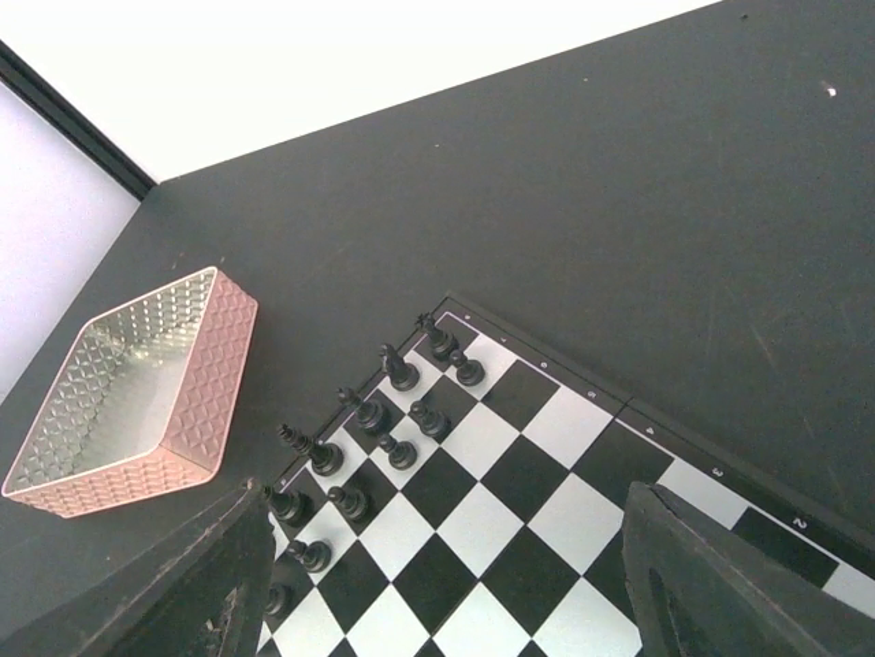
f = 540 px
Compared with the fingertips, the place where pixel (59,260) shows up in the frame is higher.
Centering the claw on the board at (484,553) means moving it 0.019 metres to the right and 0.123 metres down.
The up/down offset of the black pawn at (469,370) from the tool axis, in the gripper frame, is 0.077 metres down.
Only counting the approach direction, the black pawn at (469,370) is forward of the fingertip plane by 0.184 metres.
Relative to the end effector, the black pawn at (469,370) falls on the right.
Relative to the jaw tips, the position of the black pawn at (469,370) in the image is higher.
